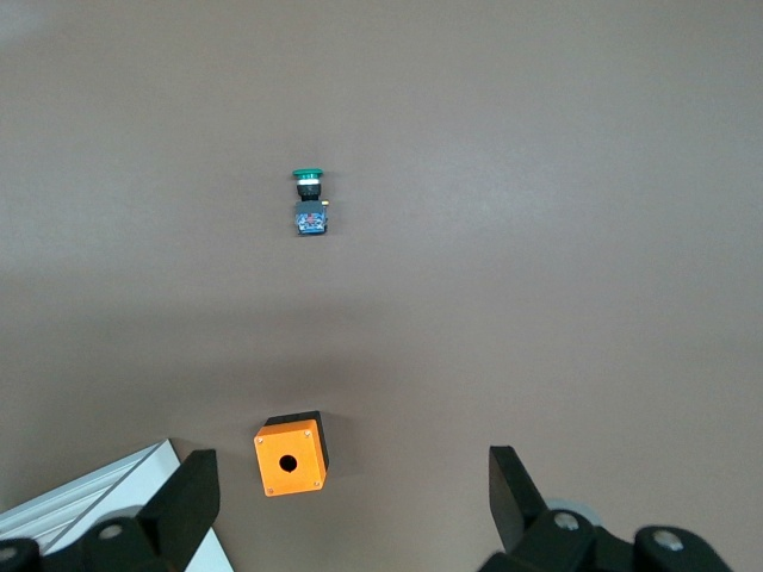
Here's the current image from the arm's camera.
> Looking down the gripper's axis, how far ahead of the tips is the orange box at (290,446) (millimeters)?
Roughly 380 millimeters ahead of the tips.
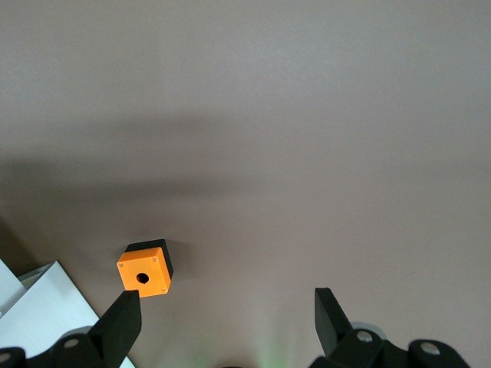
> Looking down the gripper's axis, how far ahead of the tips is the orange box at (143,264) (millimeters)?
Roughly 338 millimeters ahead of the tips.
